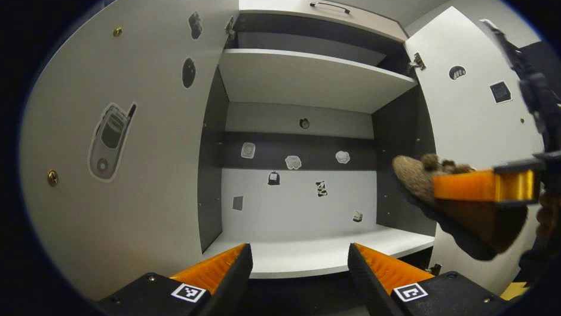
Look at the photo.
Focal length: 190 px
From where the picture was taken, point (x=435, y=119) is about 0.303 m away.
From the look of it, point (x=373, y=272) is 0.089 m from the camera.
Measured from the camera, point (x=214, y=279) is 0.089 m away.
From the lens, point (x=315, y=139) is about 0.553 m away.
The distance between the lens and point (x=432, y=127) is 0.318 m.
The 3D distance between point (x=346, y=126) and point (x=435, y=119) comes to 0.293 m.
In camera coordinates, point (x=346, y=126) has a depth of 0.569 m.
